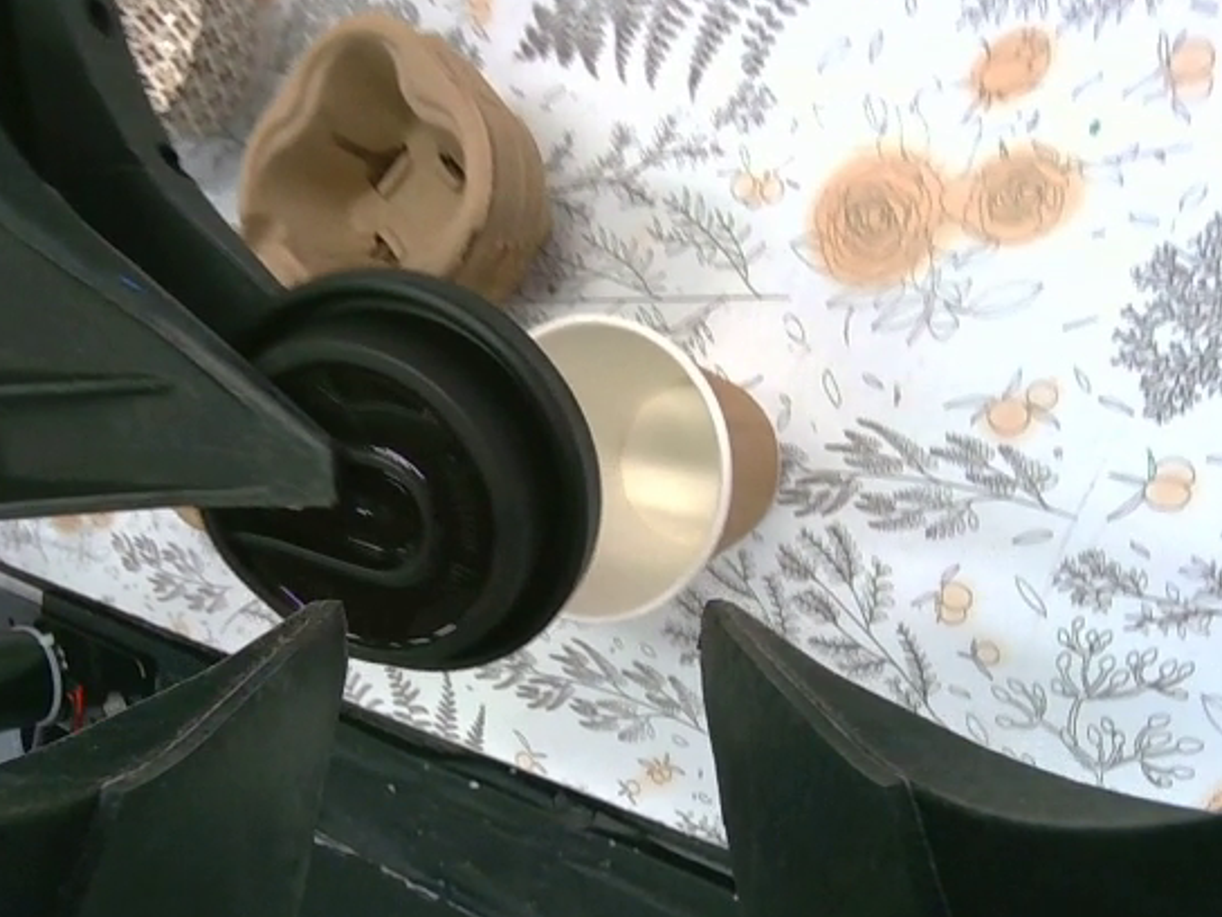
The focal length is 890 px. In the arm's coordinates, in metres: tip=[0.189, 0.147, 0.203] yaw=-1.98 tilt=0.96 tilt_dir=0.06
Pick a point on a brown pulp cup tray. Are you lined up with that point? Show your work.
Brown pulp cup tray: pixel (385, 158)
Spot straight below the gripper: (825, 538)
Error right in the picture ≈ -0.160 m
Error up in the picture ≈ 0.146 m
Picture right, in the arm's axes = (cos(yaw), sin(yaw)) = (cos(-1.98), sin(-1.98)) = (-0.398, -0.917)
Picture up, in the arm's axes = (-sin(yaw), cos(yaw)) = (0.917, -0.398)
Move = error right × picture right + error up × picture up = -0.160 × (-0.398, -0.917) + 0.146 × (0.917, -0.398) = (0.198, 0.089) m
Goal = tip + move = (0.189, 0.147) + (0.198, 0.089) = (0.387, 0.236) m
Distance to move = √(0.198² + 0.089²) = 0.217 m
Lined up (within 0.02 m)? 0.217 ≥ 0.02, so no
